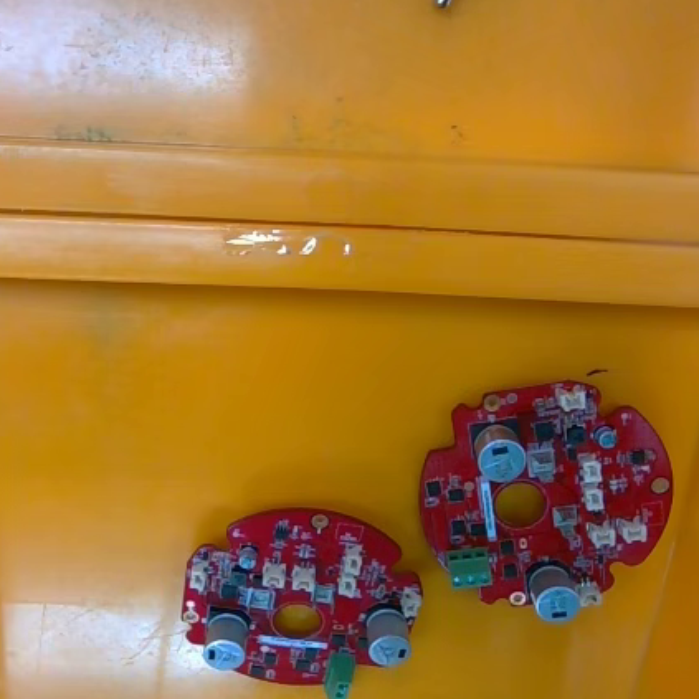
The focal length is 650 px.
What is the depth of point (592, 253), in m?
0.158
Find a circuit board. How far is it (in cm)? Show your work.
Pixel: (599, 493)
Opposite edges: (445, 447), (650, 550)
Size in the image = sqrt((650 - 445)^2 + (550 - 447)^2) = 229 px
Actual size: about 8.6 cm
Distance = focal length * actual size / size in the image = 650 * 8.6 / 229 = 24.4 cm
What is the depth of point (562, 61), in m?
0.203
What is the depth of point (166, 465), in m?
0.244
